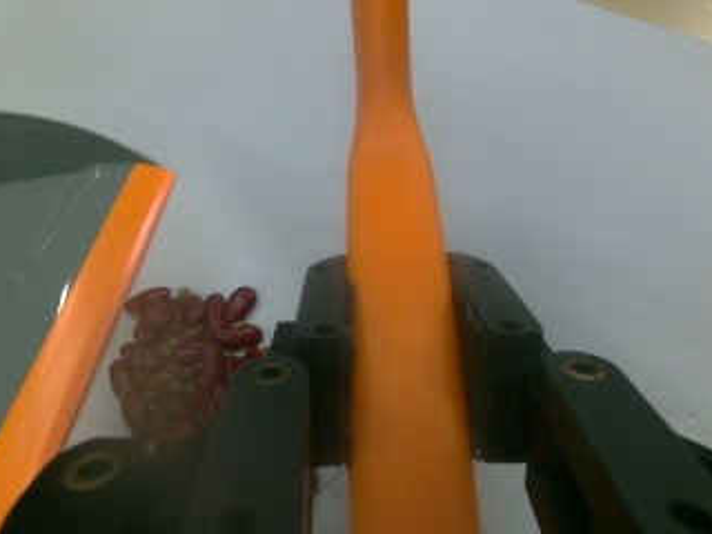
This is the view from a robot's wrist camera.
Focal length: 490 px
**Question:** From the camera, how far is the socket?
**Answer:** socket not found

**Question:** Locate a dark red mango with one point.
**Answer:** can't see any dark red mango

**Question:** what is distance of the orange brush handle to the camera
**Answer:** 9.3 centimeters

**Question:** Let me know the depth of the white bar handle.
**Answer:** white bar handle not visible

